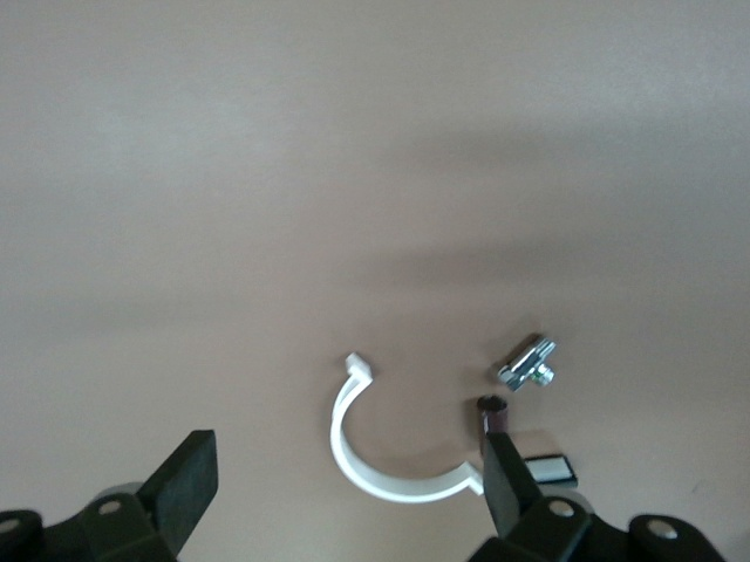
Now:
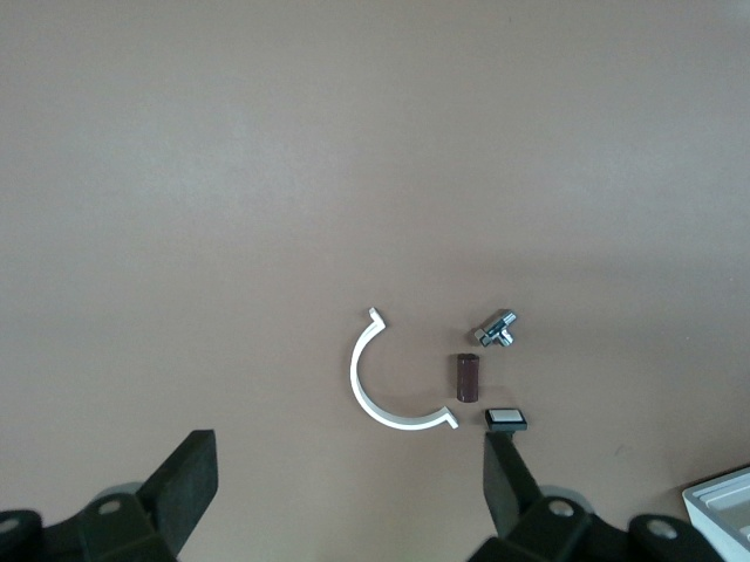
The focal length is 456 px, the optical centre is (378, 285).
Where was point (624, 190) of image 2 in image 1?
[711, 142]
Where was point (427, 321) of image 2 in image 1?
[430, 361]
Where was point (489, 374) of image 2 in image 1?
[521, 416]
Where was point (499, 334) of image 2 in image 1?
[533, 371]
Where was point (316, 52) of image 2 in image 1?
out of view
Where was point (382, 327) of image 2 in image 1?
[368, 381]
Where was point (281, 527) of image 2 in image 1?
out of view
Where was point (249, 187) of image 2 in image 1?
[143, 207]
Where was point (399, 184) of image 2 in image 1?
[366, 175]
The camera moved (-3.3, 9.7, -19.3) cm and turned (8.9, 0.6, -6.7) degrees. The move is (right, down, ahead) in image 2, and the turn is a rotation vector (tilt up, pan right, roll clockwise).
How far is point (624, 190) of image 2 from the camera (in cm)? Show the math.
Match in image 1: (711, 142)
Lens distortion: small
Without the rotation = (711, 142) rotated by (-8.9, -0.6, 6.7) degrees = (704, 255)
Shift in x = 704 - 624 = 80 px
Pixels from centre = 704 - 378 = 326 px
Depth = (focal length * move right - pixels from centre * move ahead) / shift = (456 * (-3.3) - 326 * (-19.3)) / 80 = (-1504.8 - (-6291.8)) / 80 = 4787 / 80 = 59.8 cm
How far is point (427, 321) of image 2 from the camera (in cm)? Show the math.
Match in image 1: (430, 361)
Lens distortion: small
Without the rotation = (430, 361) rotated by (-8.9, -0.6, 6.7) degrees = (413, 442)
Shift in y = 442 - 321 = 121 px
Pixels from centre = 442 - 285 = 157 px
Depth = (focal length * move down - pixels from centre * move ahead) / shift = (456 * 9.7 - 157 * (-19.3)) / 121 = (4423.2 - (-3030.1)) / 121 = 7453.3 / 121 = 61.6 cm
